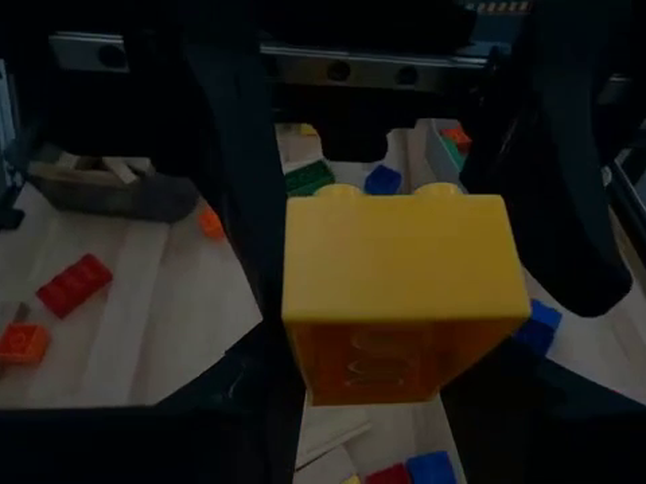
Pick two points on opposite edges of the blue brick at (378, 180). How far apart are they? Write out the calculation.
True size ≈ 4.1 cm
Opposite edges: (365, 180), (400, 180)
Apparent size = 400 - 365 = 35 px
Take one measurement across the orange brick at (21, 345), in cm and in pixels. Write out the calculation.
True size ≈ 3.6 cm
Opposite edges: (20, 363), (23, 325)
Apparent size = √((23 - 20)² + (363 - 325)²) = 38 px
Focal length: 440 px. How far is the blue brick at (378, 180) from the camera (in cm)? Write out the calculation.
Distance from the camera = focal length × true size / apparent size = 440 × 4.1 / 35 = 51.5 cm
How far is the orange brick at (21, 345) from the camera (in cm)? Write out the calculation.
Distance from the camera = focal length × true size / apparent size = 440 × 3.6 / 38 = 41.7 cm
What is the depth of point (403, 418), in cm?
37.8
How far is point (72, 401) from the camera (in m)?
0.387
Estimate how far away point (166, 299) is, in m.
0.449
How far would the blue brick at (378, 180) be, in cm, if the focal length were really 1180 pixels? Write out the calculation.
Distance from the camera = focal length × true size / apparent size = 1180 × 4.1 / 35 = 138.2 cm
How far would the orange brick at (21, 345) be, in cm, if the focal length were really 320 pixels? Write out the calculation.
Distance from the camera = focal length × true size / apparent size = 320 × 3.6 / 38 = 30.3 cm
